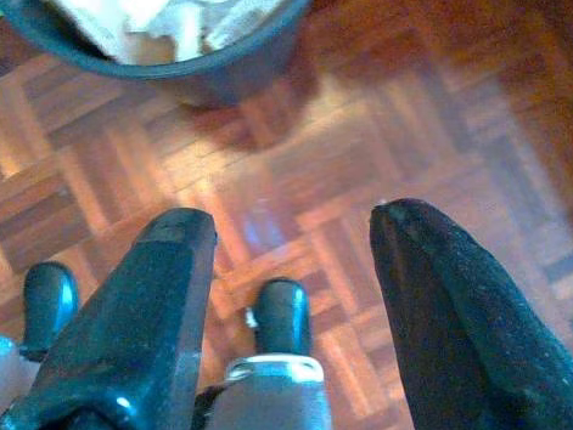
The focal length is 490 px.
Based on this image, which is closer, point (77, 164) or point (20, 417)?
point (20, 417)

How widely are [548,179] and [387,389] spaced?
1.138ft

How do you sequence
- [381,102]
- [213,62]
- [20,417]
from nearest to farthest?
[20,417]
[213,62]
[381,102]

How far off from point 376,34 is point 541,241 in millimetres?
346

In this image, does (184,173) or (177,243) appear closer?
(177,243)

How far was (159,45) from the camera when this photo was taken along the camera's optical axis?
476 millimetres

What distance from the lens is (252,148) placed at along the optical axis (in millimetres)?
642

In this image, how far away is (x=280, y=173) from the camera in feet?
2.11

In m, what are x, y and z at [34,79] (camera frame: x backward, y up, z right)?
(-0.632, 0.181, -0.337)

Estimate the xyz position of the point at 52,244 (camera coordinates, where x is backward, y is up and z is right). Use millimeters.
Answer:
(-648, -40, -315)

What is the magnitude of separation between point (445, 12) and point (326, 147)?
9.22 inches

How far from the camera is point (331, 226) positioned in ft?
2.13

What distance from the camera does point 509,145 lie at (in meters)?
0.64

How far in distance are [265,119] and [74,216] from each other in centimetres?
28.7

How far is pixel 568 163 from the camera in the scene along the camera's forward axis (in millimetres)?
647

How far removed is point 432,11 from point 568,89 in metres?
0.20

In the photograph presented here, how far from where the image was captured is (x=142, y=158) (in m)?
0.65

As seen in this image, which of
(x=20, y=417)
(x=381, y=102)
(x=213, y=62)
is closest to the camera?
(x=20, y=417)

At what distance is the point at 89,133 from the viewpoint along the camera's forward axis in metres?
0.64

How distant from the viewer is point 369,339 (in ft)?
2.16

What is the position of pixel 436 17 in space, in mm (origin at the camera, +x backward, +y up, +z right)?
(-632, 259, 194)

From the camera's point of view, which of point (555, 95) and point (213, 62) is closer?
point (213, 62)

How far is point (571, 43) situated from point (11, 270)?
79.6 cm
